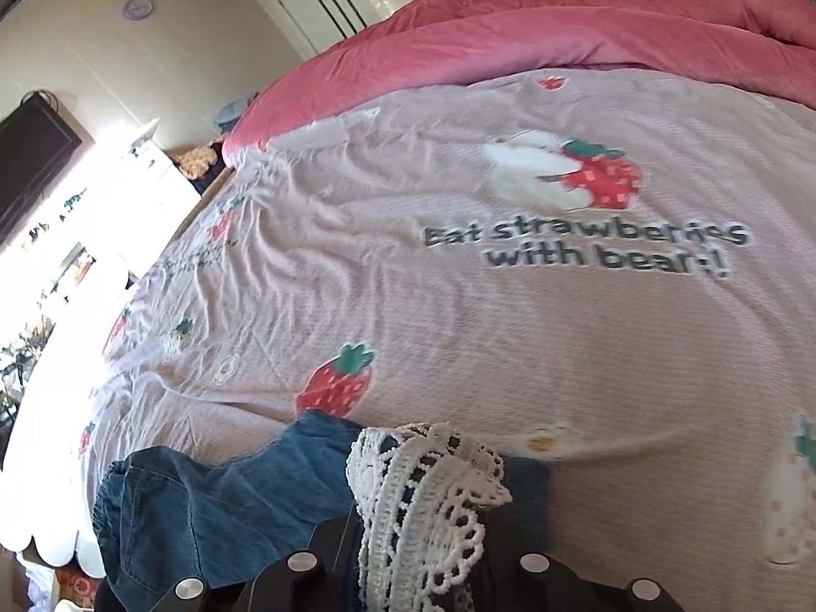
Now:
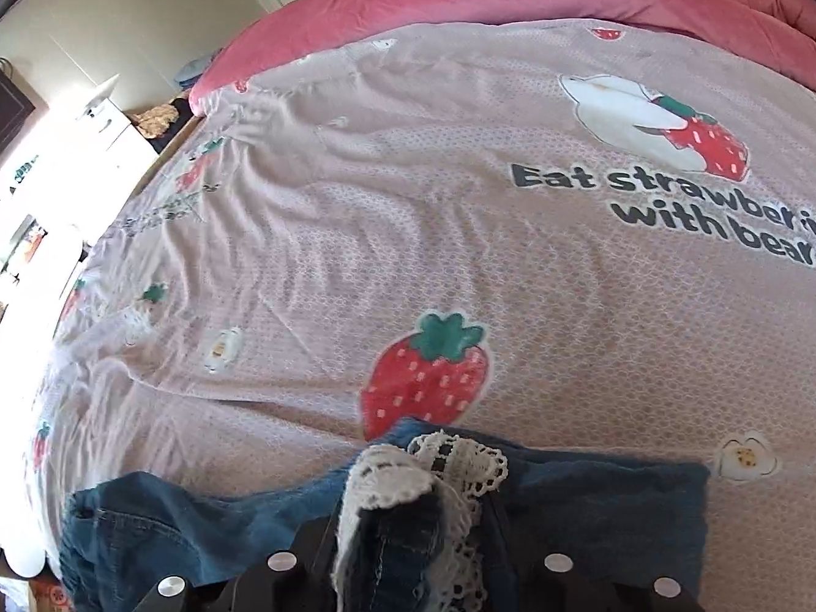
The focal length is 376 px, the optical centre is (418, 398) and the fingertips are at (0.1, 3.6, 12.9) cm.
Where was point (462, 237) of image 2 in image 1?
[375, 290]
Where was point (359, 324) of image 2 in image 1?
[307, 352]
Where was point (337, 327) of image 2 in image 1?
[294, 354]
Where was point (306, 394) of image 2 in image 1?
[269, 397]
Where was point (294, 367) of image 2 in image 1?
[266, 380]
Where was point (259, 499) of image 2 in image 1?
[231, 461]
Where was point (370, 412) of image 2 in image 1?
[302, 409]
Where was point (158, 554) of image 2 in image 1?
[165, 499]
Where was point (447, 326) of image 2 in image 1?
[355, 352]
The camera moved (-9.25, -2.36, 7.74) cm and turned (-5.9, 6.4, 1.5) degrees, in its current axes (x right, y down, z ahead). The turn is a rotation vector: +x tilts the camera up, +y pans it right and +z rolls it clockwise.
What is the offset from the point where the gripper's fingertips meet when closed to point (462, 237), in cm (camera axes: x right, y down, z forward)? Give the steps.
Match in image 1: (375, 290)
Lens distortion: small
Corrected for the turn = (375, 290) rotated by (5.9, -6.4, -1.5) degrees = (326, 246)
Parallax in x = 326 − 462 = -136 px
Pixels from centre = 326 − 418 = -92 px
Depth = (focal length × move right − pixels from centre × move ahead) / parallax = (376 × (-9.25) − (-92) × 7.74) / (-136) = (-3478 − (-712.08)) / (-136) = -2765.92 / (-136) = 20.3 cm
Right of the camera ≈ 2.6 cm
Down from the camera ≈ -9.4 cm
From the fingertips = (right, down, depth) − fingertips = (2.6, -9.4, 20.3) − (0.1, 3.6, 12.9) = (2.5, -13.0, 7.4) cm
Between the fingers? no
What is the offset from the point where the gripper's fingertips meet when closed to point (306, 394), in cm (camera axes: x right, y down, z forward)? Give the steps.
Match in image 1: (269, 397)
Lens distortion: too large to triangulate
Estimated depth ≈ 19.6 cm
Right of the camera ≈ -6.0 cm
Down from the camera ≈ -0.2 cm
From the fingertips = (right, down, depth) − fingertips = (-6.0, -0.2, 19.6) − (0.1, 3.6, 12.9) = (-6.1, -3.8, 6.7) cm
Between the fingers? no
